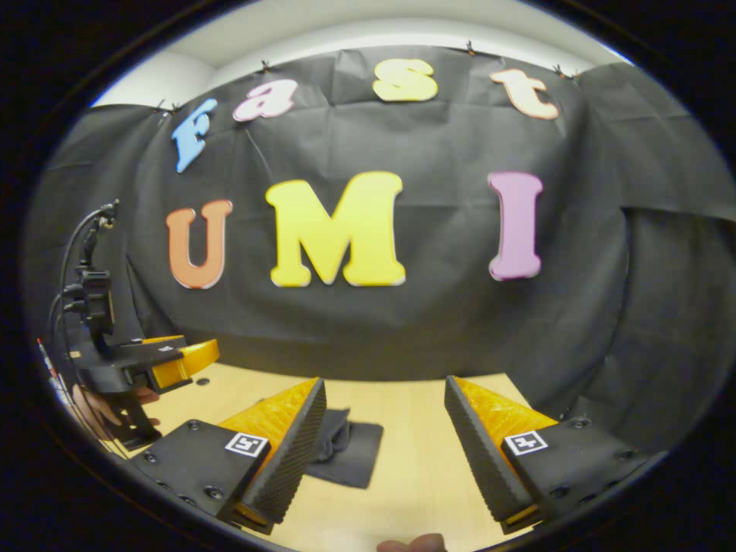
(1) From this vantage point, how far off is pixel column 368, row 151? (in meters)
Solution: About 0.580 meters.
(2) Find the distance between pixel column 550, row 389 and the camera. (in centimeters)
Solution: It's about 56.4 centimeters away.
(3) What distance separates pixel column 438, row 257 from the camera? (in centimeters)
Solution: Roughly 57.8 centimeters.
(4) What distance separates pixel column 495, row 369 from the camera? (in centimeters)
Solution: Its depth is about 63.4 centimeters.
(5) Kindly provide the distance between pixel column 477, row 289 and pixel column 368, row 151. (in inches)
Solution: Estimated: 19.7 inches.
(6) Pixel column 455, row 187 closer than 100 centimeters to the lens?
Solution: Yes
